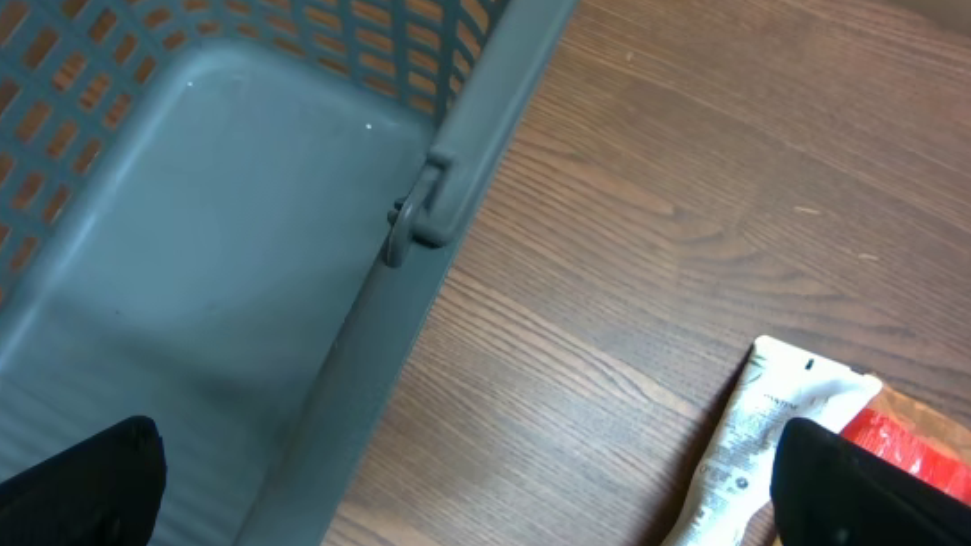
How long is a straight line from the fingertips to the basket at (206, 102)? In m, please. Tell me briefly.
Close to 0.397m.

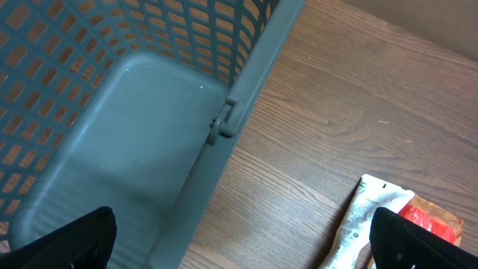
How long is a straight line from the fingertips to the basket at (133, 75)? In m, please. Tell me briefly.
Close to 0.402m.

